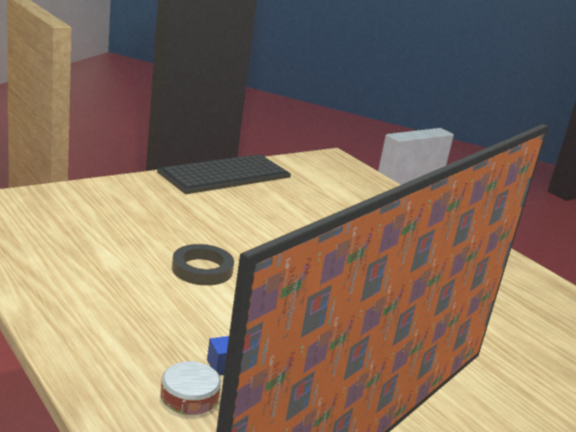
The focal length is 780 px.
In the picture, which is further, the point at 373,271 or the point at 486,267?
the point at 486,267

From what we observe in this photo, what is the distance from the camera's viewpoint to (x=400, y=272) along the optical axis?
2.456ft

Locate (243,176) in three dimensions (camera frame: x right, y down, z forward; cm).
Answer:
(-10.4, -9.2, 183.3)

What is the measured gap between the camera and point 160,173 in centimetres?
180.9

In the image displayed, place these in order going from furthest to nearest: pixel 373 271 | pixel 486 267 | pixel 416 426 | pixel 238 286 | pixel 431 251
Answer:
pixel 416 426 > pixel 486 267 > pixel 431 251 > pixel 373 271 > pixel 238 286

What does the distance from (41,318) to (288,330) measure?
736 millimetres

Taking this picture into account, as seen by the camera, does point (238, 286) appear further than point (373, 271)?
No

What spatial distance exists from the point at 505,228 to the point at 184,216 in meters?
0.837

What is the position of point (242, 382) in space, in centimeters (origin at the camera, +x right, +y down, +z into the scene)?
(-3.4, 12.6, 58.9)

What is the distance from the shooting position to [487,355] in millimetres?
1326

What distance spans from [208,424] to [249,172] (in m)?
0.888

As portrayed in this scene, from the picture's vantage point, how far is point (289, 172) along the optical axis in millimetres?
1909

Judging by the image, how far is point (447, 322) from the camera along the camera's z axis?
91.4 centimetres

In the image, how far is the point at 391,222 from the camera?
0.689 m

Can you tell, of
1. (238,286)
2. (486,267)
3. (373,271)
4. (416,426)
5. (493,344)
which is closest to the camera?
(238,286)

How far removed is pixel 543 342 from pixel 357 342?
0.773 metres

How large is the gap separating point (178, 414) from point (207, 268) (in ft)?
1.229

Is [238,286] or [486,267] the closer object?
[238,286]

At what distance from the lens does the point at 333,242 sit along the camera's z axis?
2.030 ft

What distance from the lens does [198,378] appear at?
1097mm

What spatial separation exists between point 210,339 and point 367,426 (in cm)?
39.9

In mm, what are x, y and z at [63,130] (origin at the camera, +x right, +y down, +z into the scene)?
(-728, -277, 2498)

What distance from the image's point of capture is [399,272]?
745 mm
